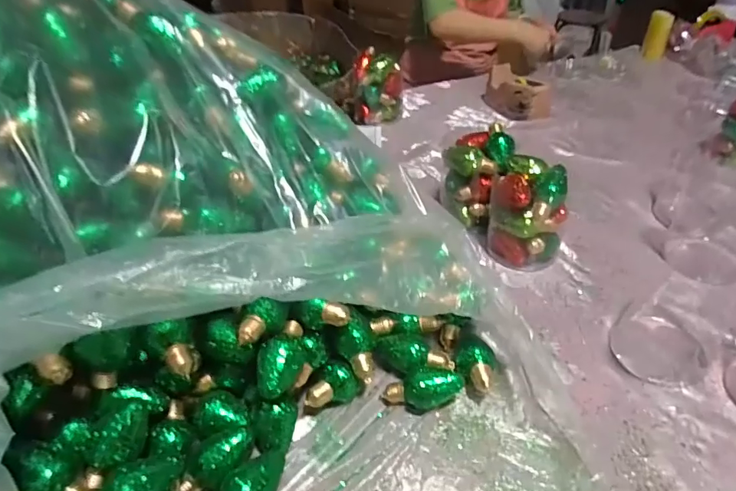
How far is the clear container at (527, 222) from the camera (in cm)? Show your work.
Endpoints: (526, 173), (526, 268)
Real size ≈ 15.8 cm
Size in the image = 268 - 173 = 95 px
Focal length ≈ 460 px
Depth = focal length · real size / size in the image = 460 · 15.8 / 95 = 76.5 cm
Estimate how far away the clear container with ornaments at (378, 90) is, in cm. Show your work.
Endpoints: (371, 46), (372, 125)
Real size ≈ 20.0 cm
Size in the image = √((372 - 371)² + (125 - 46)²) = 79 px
Depth = focal length · real size / size in the image = 460 · 20.0 / 79 = 116.5 cm
